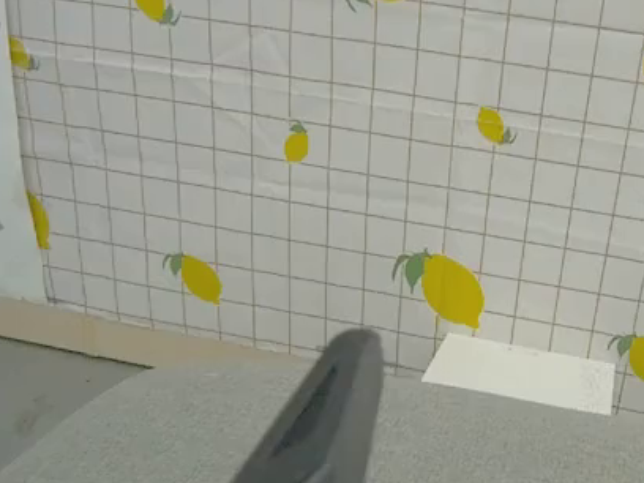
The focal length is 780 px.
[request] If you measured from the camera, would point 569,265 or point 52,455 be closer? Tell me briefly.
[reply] Point 52,455, I think.
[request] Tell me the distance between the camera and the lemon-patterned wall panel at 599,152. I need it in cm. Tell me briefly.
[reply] Roughly 84.3 cm.
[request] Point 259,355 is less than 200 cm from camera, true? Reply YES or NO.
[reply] YES
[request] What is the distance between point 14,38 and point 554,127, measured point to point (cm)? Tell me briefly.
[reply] Best guess: 68.4 cm.
